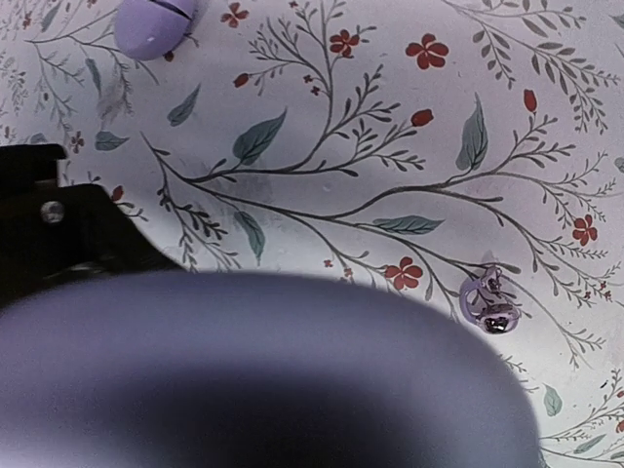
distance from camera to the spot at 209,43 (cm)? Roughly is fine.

14 centimeters

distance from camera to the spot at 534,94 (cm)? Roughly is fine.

11 centimeters

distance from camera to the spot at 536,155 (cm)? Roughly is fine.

12 centimeters

